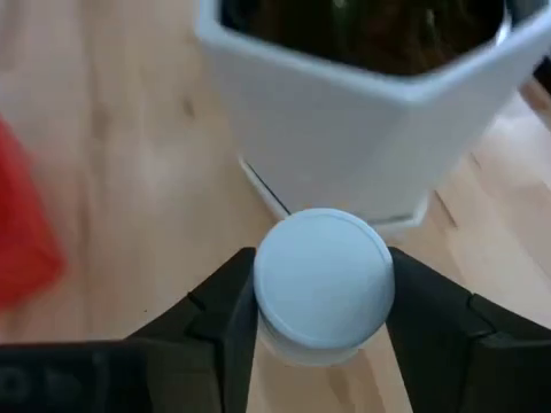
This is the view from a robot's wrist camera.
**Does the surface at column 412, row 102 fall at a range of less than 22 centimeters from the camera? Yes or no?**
Yes.

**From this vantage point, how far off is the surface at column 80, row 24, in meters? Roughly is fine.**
0.35 meters.

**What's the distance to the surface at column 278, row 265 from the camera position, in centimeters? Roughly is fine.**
9 centimeters.

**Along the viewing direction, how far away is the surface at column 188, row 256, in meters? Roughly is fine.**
0.24 meters.

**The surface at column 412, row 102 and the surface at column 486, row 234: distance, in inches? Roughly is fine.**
7 inches.

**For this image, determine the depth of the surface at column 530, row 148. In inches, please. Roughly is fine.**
10 inches.

